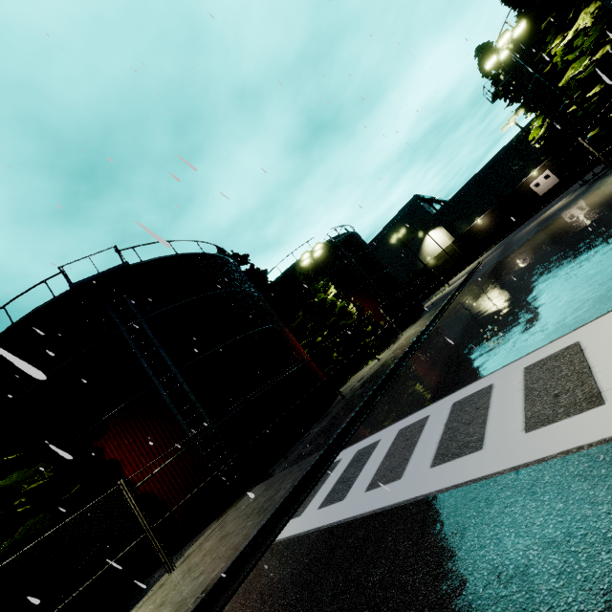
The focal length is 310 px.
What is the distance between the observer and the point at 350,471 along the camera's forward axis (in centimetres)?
652

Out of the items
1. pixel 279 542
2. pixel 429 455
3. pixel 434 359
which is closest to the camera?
pixel 429 455

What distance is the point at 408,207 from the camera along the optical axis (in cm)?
5734

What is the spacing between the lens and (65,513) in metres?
12.5

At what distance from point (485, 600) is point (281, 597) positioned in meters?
3.13

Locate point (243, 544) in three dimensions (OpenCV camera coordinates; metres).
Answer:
(-1.29, 4.90, 6.29)

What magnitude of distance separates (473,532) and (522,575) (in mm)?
661

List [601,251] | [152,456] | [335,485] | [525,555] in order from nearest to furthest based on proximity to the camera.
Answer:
1. [525,555]
2. [335,485]
3. [601,251]
4. [152,456]

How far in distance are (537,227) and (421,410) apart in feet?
91.1

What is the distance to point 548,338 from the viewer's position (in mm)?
5379

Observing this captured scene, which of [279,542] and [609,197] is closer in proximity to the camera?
[279,542]

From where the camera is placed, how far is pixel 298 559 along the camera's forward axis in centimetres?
475

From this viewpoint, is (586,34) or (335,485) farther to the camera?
(586,34)

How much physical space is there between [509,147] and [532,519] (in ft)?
192

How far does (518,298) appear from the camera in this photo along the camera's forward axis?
9289mm

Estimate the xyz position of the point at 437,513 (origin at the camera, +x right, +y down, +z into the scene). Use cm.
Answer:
(147, 232, 342)

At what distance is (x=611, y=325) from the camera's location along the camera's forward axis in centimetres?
428

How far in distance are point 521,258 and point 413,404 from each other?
1356 centimetres

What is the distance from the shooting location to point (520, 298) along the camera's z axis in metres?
9.12

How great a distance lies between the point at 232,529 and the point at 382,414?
16.5 ft

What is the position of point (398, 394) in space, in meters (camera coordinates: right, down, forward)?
(2.86, 2.74, 9.49)

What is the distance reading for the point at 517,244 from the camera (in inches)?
1006

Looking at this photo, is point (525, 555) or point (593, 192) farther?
point (593, 192)
